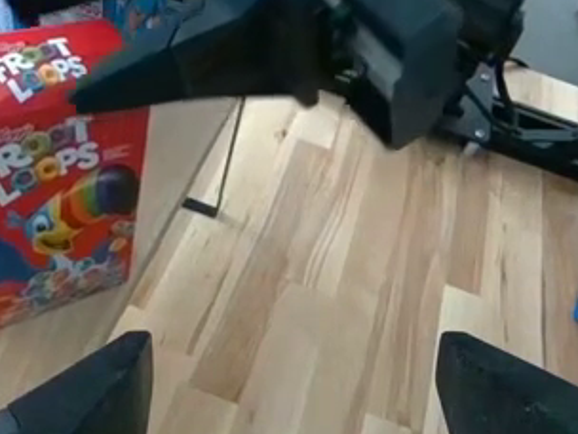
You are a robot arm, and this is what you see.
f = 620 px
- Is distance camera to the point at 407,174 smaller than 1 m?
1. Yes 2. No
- 1
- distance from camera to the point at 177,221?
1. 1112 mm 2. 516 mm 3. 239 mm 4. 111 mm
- 2
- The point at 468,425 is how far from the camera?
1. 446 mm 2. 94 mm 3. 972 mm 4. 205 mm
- 2
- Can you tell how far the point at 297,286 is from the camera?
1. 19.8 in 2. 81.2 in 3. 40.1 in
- 1
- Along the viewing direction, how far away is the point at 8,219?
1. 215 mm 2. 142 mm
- 1
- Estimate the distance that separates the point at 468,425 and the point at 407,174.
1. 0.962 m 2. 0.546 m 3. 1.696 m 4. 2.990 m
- 2
